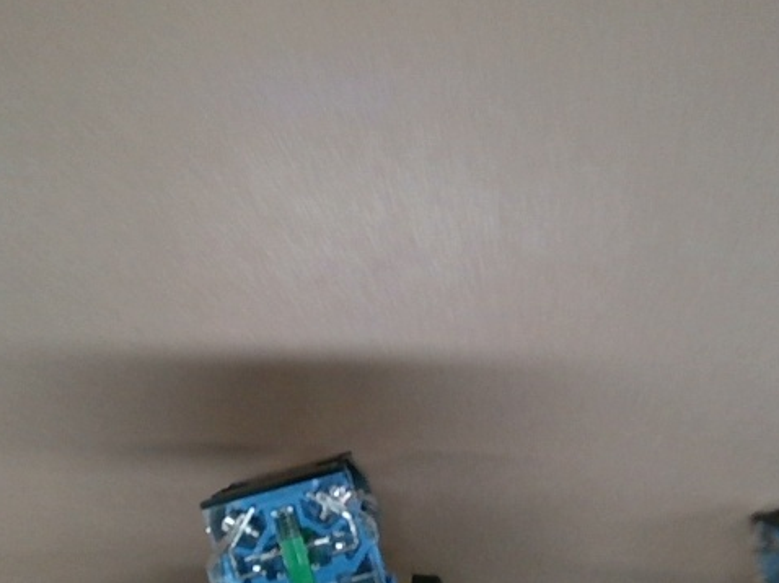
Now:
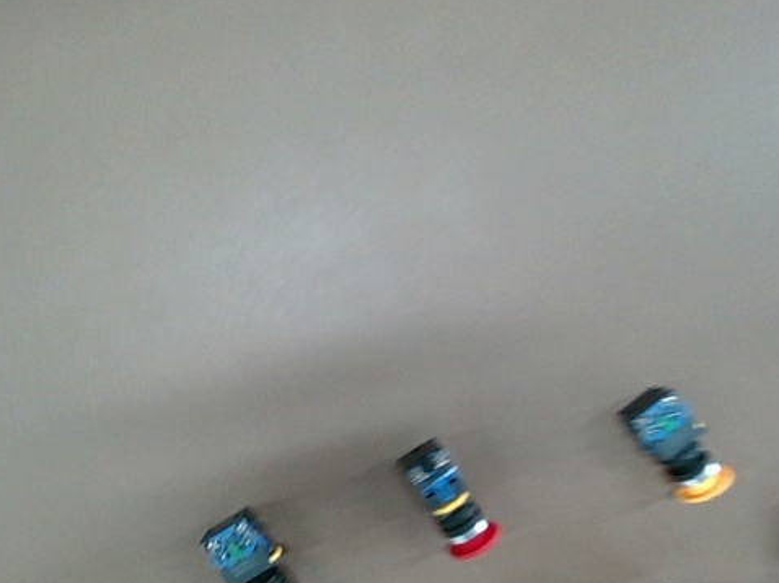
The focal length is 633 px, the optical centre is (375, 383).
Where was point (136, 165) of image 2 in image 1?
out of view
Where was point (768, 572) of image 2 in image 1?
out of view
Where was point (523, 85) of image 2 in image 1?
out of view
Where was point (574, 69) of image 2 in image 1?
out of view
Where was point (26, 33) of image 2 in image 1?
out of view
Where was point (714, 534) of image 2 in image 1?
out of view
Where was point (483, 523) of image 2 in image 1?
out of view
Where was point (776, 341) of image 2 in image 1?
out of view
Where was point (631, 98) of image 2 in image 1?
out of view
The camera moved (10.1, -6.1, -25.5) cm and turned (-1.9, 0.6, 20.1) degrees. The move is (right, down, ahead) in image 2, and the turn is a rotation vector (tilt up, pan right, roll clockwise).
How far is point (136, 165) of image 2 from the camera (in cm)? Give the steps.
Match in image 1: out of view, so can't triangulate
Depth by eye: about 40.8 cm
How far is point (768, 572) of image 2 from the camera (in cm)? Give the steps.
Match in image 1: out of view, so can't triangulate
Depth by eye: about 48.1 cm
